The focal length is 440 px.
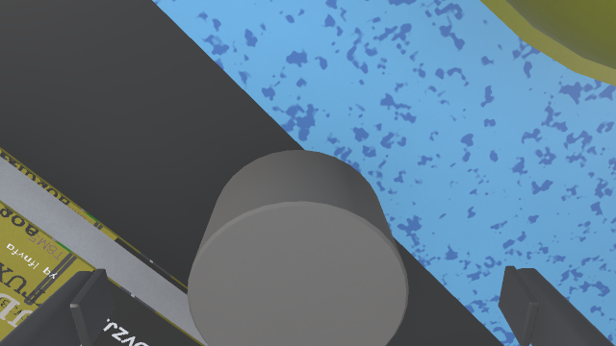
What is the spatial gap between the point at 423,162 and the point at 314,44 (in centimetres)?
5.2

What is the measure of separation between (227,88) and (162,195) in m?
0.043

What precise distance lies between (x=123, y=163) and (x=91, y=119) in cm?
1.7

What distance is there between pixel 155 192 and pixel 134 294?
3.4 centimetres

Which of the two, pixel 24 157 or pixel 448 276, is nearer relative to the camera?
pixel 24 157

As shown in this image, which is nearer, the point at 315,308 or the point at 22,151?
the point at 315,308

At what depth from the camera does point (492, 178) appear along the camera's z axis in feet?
0.488

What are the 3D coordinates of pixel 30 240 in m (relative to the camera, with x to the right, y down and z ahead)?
(-0.082, 0.020, 0.131)

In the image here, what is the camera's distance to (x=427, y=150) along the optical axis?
144 mm

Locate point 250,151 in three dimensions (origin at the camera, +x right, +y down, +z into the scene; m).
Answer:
(-0.019, -0.007, 0.143)

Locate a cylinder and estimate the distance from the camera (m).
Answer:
[297,259], 0.113 m

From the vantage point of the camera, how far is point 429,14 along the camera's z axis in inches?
5.05

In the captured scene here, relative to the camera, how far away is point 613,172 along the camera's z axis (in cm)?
14.9

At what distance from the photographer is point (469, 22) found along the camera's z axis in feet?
0.424

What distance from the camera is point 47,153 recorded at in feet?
0.464

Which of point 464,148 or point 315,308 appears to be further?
point 464,148

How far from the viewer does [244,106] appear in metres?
0.137

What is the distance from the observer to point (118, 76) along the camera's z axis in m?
0.133
